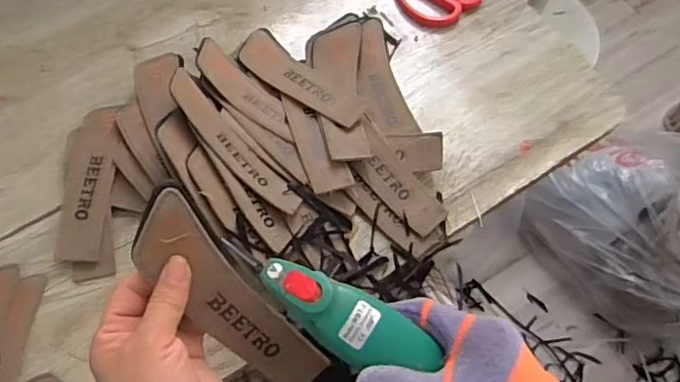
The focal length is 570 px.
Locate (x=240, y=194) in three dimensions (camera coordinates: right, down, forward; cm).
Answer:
(-8.5, 0.3, 48.6)

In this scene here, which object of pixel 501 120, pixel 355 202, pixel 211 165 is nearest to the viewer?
pixel 211 165

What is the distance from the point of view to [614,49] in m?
1.37

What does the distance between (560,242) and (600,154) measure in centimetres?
16.7

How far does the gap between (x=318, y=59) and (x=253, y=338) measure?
0.32m

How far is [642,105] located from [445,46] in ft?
2.82

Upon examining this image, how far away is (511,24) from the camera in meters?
0.66

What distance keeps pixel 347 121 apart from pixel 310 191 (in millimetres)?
81

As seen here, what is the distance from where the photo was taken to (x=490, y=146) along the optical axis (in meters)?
0.58

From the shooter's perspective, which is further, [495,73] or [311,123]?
[495,73]

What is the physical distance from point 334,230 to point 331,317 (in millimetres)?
186

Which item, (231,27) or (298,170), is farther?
(231,27)

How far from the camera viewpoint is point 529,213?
42.26 inches

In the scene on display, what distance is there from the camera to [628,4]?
147.5 centimetres

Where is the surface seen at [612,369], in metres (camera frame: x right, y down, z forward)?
(0.480, 0.315, 1.041)

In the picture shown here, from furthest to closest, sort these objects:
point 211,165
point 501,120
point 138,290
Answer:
1. point 501,120
2. point 211,165
3. point 138,290

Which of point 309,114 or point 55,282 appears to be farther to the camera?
point 309,114

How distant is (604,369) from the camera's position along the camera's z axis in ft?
3.41

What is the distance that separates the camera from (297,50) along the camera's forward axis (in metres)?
0.61

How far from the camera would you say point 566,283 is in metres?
1.10

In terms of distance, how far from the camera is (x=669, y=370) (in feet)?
3.45

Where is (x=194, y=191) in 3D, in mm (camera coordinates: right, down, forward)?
(-120, 1, 468)

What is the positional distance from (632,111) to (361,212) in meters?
1.01
